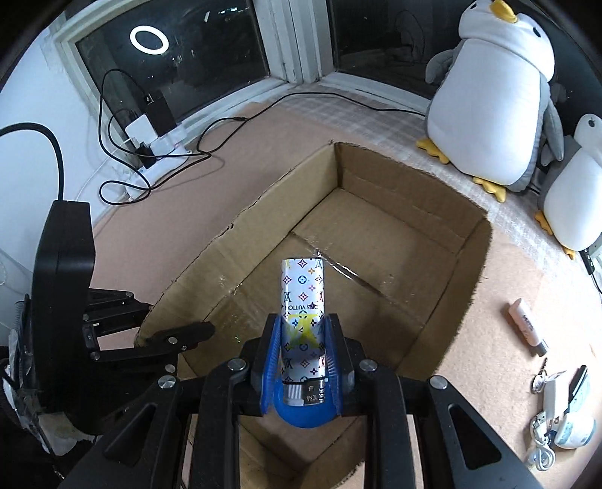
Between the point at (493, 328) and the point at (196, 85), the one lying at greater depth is the point at (196, 85).
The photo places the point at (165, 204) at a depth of twenty-nine centimetres.
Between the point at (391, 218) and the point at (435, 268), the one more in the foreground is the point at (435, 268).
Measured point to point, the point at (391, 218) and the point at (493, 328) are fifteen centimetres apart.
